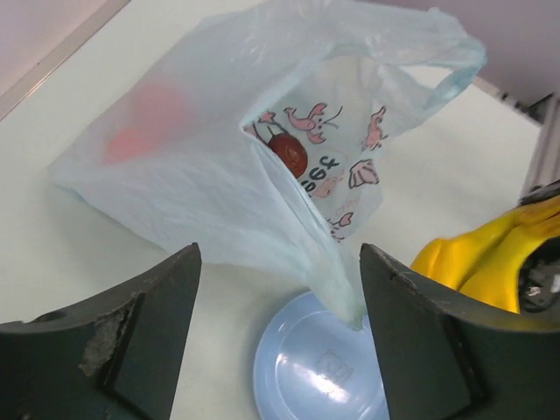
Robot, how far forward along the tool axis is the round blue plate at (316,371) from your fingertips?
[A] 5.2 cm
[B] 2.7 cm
B
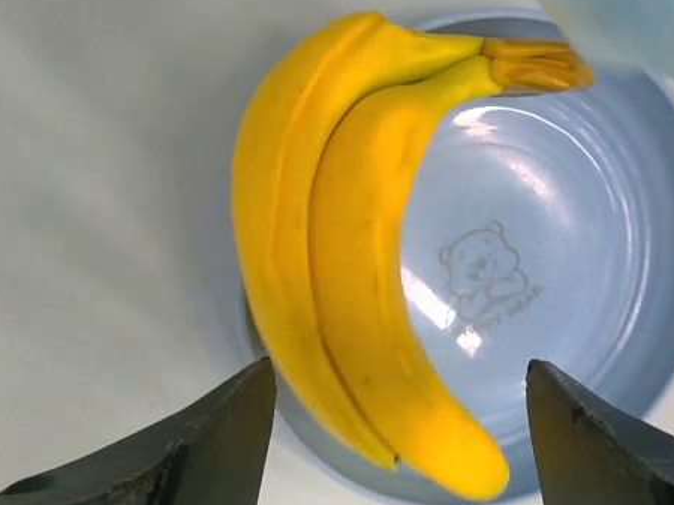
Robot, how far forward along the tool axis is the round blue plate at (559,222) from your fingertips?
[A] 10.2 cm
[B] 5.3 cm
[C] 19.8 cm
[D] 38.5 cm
A
